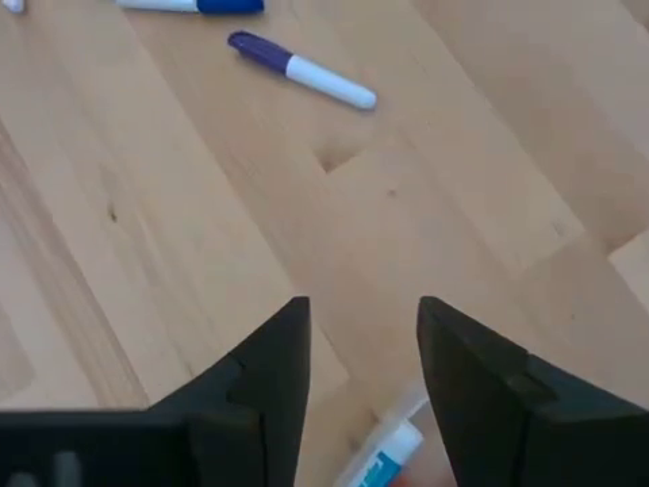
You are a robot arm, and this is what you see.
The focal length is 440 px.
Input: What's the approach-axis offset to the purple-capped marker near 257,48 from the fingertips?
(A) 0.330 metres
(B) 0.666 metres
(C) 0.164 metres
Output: (C) 0.164 metres
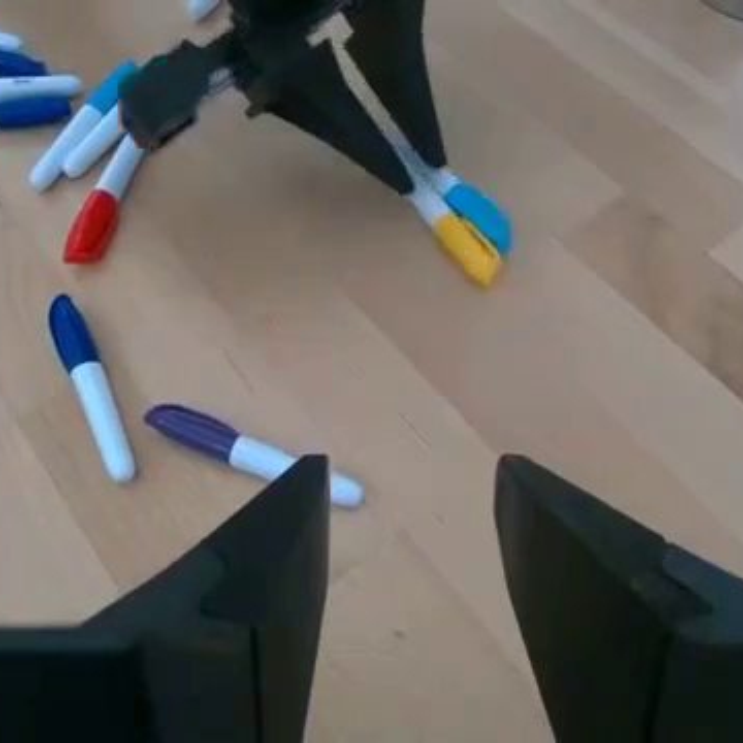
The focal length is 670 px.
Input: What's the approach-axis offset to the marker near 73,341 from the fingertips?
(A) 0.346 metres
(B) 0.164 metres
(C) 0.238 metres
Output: (B) 0.164 metres
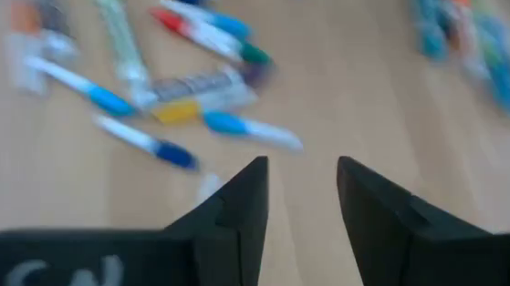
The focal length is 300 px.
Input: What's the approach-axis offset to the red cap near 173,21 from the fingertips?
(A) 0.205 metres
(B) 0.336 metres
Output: (A) 0.205 metres
